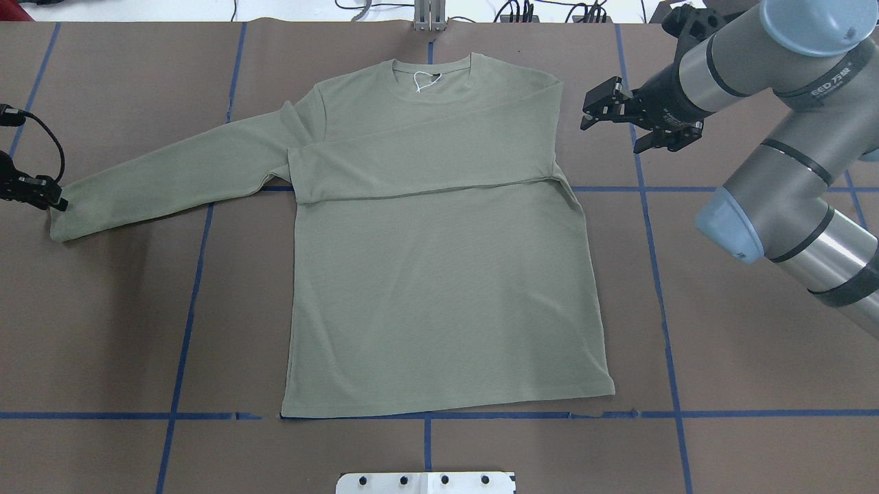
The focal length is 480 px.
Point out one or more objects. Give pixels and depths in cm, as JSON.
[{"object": "olive green long-sleeve shirt", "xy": [438, 263], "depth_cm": 85.0}, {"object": "aluminium frame post", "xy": [429, 15], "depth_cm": 99.2}]
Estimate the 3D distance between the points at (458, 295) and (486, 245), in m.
0.106
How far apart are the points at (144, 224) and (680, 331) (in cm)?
95.6
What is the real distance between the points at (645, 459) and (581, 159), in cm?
53.2
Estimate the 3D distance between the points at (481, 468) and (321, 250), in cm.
44.7
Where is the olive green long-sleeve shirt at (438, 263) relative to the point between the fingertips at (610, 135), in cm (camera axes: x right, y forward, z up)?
-25.2, 14.9, -19.2
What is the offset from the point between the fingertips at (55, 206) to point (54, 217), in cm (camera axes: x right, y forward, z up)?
1.4, -1.8, -2.2
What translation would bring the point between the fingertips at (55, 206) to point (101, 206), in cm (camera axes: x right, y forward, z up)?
8.5, -0.1, -0.1
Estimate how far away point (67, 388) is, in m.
0.763
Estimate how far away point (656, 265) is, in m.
0.853
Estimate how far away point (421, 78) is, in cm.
98.3
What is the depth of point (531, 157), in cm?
91.3
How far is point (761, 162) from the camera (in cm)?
47.3
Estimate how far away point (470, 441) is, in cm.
74.6
